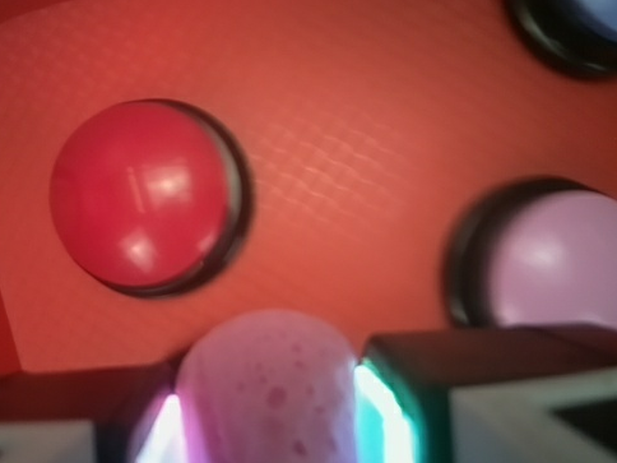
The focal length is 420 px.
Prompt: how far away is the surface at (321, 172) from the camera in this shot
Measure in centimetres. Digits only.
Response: 19.0

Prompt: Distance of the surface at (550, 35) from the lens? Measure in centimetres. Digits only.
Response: 18.7

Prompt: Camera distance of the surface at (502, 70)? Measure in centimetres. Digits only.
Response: 19.6

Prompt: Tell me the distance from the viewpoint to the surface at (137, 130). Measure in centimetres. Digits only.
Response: 14.9

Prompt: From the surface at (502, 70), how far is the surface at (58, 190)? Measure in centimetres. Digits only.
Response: 19.8

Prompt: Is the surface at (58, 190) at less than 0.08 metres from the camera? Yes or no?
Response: no

